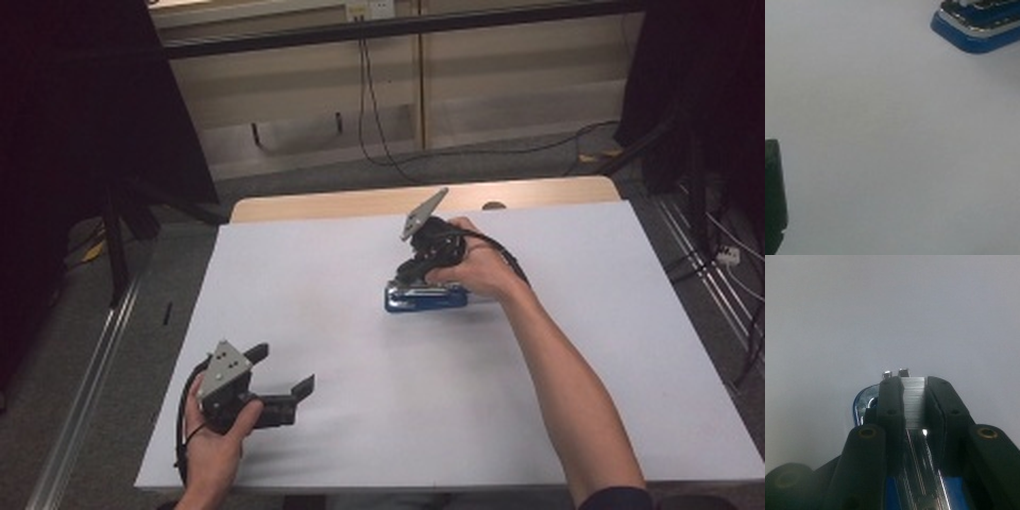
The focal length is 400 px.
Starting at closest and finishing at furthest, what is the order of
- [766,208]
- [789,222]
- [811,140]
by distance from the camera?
[766,208] → [789,222] → [811,140]

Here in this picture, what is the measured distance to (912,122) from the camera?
22.5 cm

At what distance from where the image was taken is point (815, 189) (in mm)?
190

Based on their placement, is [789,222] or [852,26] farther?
[852,26]

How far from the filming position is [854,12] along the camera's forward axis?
32.4 cm

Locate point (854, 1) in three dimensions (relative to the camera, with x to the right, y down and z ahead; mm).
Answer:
(-32, -107, 339)

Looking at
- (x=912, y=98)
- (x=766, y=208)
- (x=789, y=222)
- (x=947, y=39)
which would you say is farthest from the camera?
(x=947, y=39)

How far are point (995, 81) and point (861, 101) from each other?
0.088 metres

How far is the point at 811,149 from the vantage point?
209 mm

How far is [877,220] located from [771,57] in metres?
0.151

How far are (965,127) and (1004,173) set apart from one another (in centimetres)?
3.7

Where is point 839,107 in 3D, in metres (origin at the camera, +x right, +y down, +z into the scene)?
(-0.030, -0.012, 0.234)

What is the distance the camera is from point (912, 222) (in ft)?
0.576

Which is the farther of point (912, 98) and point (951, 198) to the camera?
point (912, 98)

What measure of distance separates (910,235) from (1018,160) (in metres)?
0.072

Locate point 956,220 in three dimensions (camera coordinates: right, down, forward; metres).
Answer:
(0.029, 0.042, 0.176)

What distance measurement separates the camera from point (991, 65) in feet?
0.880

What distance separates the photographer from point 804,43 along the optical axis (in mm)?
287

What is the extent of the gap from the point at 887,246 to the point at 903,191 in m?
0.030

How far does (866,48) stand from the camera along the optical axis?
282mm

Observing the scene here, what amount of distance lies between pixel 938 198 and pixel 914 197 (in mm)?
11

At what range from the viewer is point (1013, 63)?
0.269 metres
